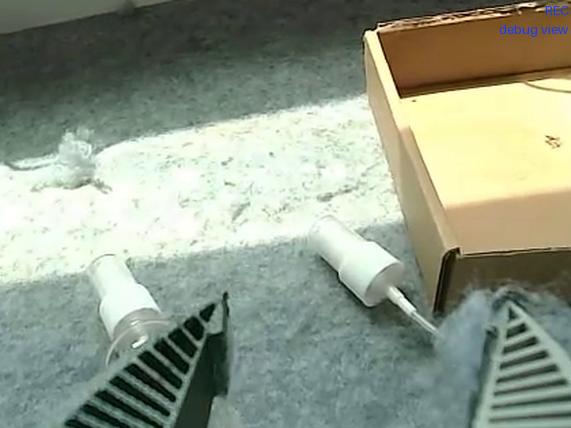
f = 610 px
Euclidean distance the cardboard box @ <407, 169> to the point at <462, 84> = 0.109 metres
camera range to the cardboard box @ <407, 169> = 0.267 metres
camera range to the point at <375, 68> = 0.309 metres
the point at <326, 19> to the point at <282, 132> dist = 0.114 metres
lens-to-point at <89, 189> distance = 0.323 metres
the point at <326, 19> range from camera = 0.412 metres
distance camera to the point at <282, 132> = 0.341 metres
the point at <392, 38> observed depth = 0.330 metres
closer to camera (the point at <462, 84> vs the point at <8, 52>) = the point at <462, 84>
